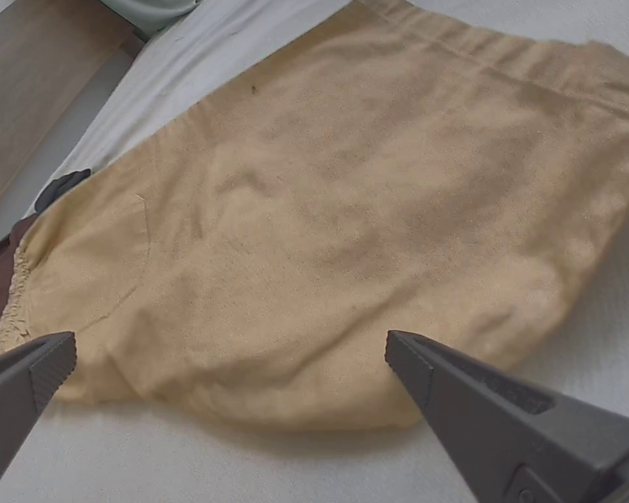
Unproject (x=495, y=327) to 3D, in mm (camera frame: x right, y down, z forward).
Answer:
(58, 26, 107)

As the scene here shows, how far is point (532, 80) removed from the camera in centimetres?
12.3

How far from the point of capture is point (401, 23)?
20.4 cm

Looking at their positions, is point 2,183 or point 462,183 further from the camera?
point 2,183

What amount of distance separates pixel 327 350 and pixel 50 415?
0.253 m

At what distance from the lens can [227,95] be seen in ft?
0.848

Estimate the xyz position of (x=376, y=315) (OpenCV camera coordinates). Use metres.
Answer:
(0.023, 0.024, 0.129)

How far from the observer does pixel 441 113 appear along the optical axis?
6.07 inches

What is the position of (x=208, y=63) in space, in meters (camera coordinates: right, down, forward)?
(-0.151, -0.278, 0.429)

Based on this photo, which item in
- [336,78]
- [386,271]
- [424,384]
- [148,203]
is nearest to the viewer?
[424,384]

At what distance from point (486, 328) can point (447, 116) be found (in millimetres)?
97

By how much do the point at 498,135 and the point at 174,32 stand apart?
3.422 feet

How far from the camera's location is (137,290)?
0.207m

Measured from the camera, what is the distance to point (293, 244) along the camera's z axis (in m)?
0.170

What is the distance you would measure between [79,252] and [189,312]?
0.179 m

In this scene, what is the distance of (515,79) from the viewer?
131 millimetres

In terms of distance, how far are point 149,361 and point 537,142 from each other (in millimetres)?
193

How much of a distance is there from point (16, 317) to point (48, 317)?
0.199 ft

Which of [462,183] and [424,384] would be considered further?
[462,183]

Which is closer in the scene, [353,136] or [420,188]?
[420,188]

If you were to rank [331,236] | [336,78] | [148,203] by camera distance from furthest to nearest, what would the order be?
[148,203] → [336,78] → [331,236]

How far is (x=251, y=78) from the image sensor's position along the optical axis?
0.254 meters

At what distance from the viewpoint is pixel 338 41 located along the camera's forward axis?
0.756 ft
